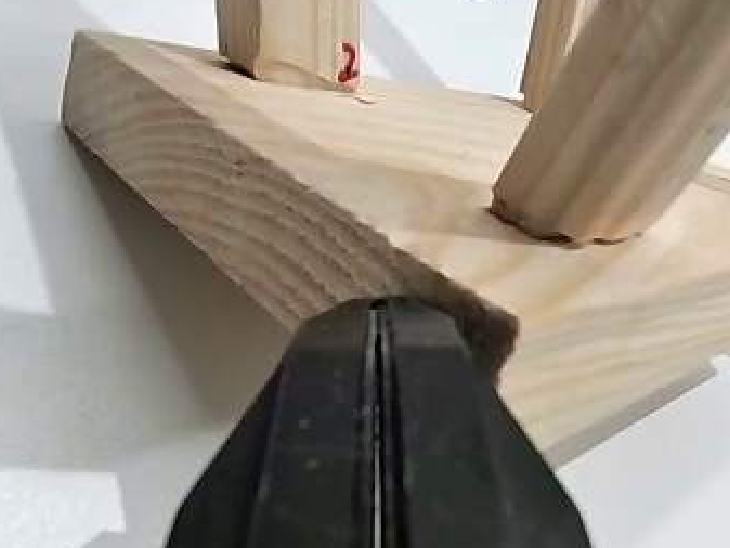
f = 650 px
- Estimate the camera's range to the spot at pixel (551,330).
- Approximately 9.2cm
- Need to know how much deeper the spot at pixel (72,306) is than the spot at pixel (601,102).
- Approximately 3.0cm
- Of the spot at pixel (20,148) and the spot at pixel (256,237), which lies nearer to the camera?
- The spot at pixel (256,237)
